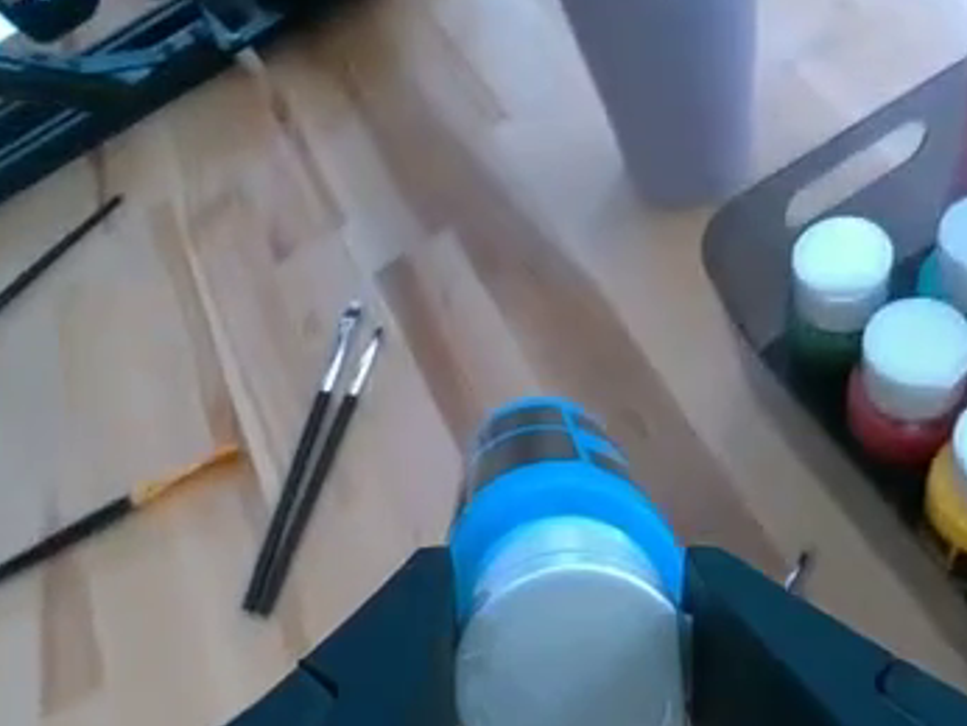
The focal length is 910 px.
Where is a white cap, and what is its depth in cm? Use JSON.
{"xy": [915, 336], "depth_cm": 23.4}
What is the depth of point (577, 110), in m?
0.458
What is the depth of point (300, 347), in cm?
44.0
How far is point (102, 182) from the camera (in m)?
0.555
